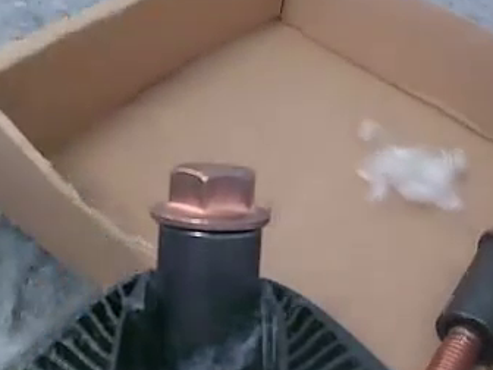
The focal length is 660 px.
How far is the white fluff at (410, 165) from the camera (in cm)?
23.1
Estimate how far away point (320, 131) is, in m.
0.238
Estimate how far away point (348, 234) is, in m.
0.207
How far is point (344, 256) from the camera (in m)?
0.200
